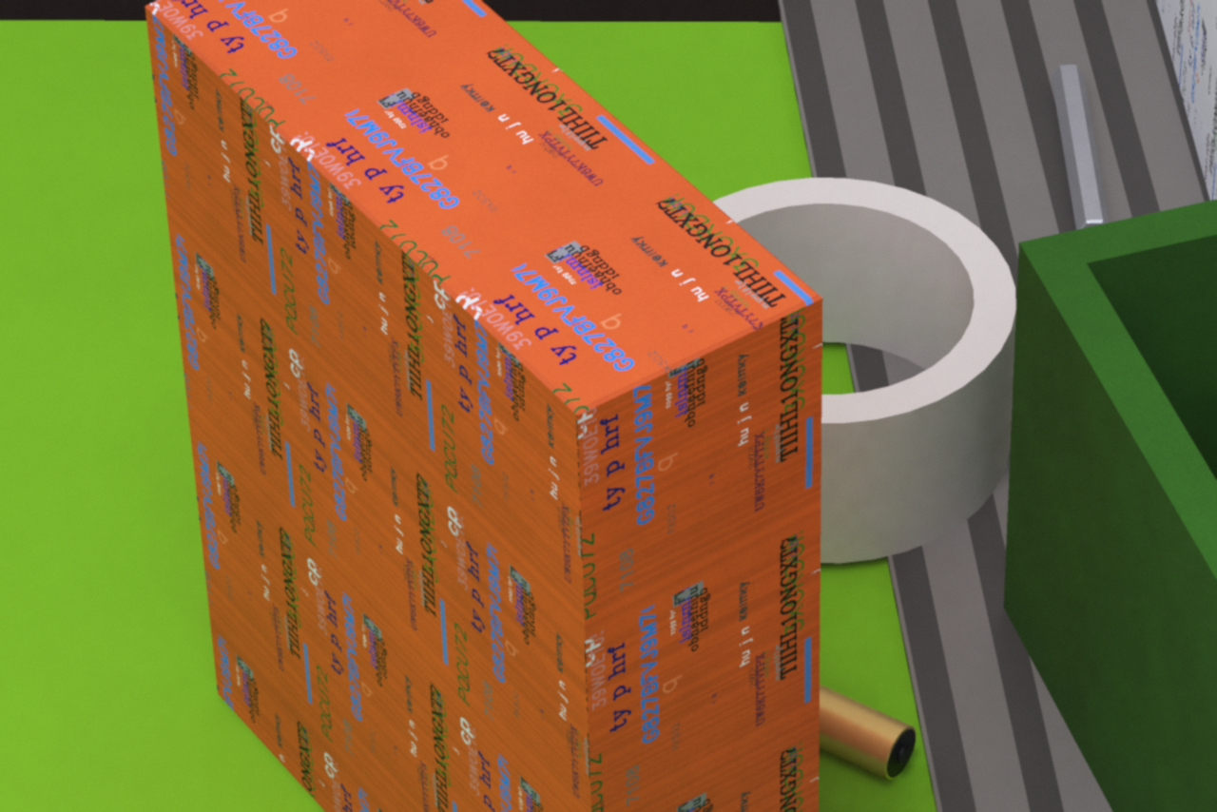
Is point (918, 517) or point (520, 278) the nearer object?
point (520, 278)

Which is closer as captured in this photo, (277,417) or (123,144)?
(277,417)

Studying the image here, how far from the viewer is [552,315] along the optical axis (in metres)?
1.010

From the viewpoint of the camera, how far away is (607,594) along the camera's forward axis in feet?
3.366

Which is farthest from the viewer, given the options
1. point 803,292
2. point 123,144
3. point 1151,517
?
point 123,144

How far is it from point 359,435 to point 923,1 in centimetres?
40.1

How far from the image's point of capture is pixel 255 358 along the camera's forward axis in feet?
3.685

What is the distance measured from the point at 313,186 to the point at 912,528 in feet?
0.860

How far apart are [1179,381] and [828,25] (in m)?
0.267

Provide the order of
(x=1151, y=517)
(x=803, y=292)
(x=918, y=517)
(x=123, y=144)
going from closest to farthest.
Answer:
(x=803, y=292), (x=1151, y=517), (x=918, y=517), (x=123, y=144)

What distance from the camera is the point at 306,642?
3.834 ft

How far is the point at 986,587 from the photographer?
1.256 metres

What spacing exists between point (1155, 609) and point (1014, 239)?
248mm

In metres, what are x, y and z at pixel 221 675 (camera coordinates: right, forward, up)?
(-0.096, 1.228, -0.067)

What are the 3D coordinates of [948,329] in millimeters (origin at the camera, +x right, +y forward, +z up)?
(89, 1300, 20)

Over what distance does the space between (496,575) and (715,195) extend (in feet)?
1.123

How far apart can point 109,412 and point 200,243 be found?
20.2cm

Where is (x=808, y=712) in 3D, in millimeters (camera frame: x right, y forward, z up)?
(44, 1091, -68)

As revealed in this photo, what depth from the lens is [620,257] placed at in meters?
1.024

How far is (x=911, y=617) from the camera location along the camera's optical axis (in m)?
1.248

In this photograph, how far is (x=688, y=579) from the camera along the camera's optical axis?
1039 mm

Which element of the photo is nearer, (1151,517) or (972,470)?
(1151,517)

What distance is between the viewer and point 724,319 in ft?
3.307
